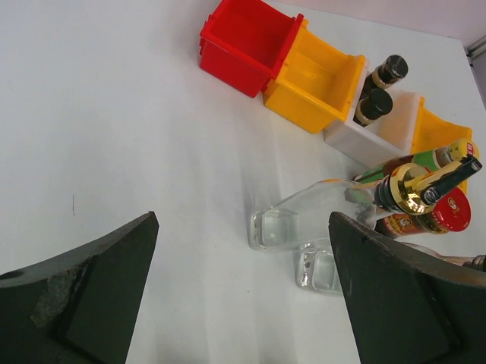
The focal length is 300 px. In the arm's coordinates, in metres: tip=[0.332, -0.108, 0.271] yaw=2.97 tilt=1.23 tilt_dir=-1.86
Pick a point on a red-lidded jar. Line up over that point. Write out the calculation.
Red-lidded jar: at (451, 214)
Where the gripper would land: (181, 260)
Error right in the picture: about 0.321 m
Error up in the picture: about 0.051 m
Picture right, in the arm's axes = (cos(yaw), sin(yaw)) = (cos(2.97), sin(2.97)) = (-0.985, 0.171)
Picture up, in the arm's axes = (-sin(yaw), cos(yaw)) = (-0.171, -0.985)
Move = error right * picture right + error up * picture up = 0.321 * (-0.985, 0.171) + 0.051 * (-0.171, -0.985) = (-0.325, 0.005) m
New position = tip + move = (0.332, -0.108) + (-0.325, 0.005) = (0.007, -0.103) m
Distance to move = sqrt((-0.325)^2 + 0.005^2) = 0.325 m
Lined up before the move (within 0.02 m)? 0.325 >= 0.02, so no
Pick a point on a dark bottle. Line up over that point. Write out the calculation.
Dark bottle: at (377, 104)
Where the gripper would land: (181, 260)
Error right in the picture: about 0.255 m
Error up in the picture: about 0.216 m
Picture right, in the arm's axes = (cos(yaw), sin(yaw)) = (cos(2.97), sin(2.97)) = (-0.985, 0.171)
Picture up, in the arm's axes = (-sin(yaw), cos(yaw)) = (-0.171, -0.985)
Move = error right * picture right + error up * picture up = 0.255 * (-0.985, 0.171) + 0.216 * (-0.171, -0.985) = (-0.288, -0.169) m
New position = tip + move = (0.332, -0.108) + (-0.288, -0.169) = (0.044, -0.277) m
Distance to move = sqrt((-0.288)^2 + (-0.169)^2) = 0.334 m
Lined up before the move (within 0.02 m)? 0.334 >= 0.02, so no
